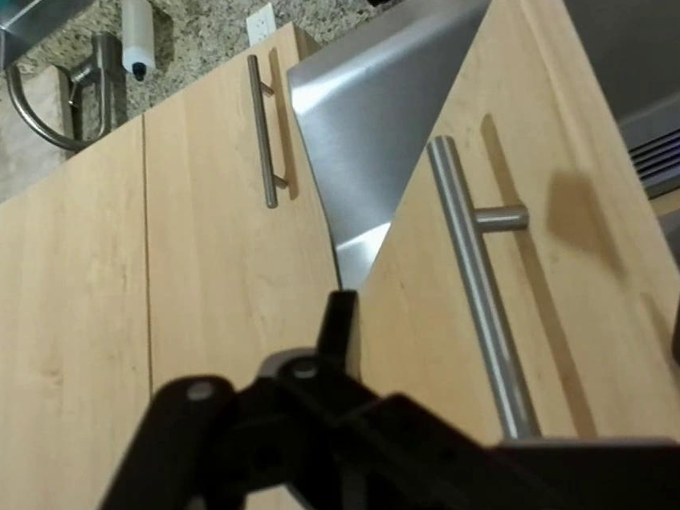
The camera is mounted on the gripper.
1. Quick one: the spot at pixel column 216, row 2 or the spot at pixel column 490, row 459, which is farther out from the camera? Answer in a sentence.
Of the spot at pixel column 490, row 459 and the spot at pixel column 216, row 2, the more remote from the camera is the spot at pixel column 216, row 2.
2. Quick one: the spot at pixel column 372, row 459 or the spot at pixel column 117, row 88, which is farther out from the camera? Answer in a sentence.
Of the spot at pixel column 117, row 88 and the spot at pixel column 372, row 459, the more remote from the camera is the spot at pixel column 117, row 88.
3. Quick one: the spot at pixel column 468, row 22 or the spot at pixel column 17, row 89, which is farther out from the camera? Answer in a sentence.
Of the spot at pixel column 17, row 89 and the spot at pixel column 468, row 22, the more remote from the camera is the spot at pixel column 17, row 89.
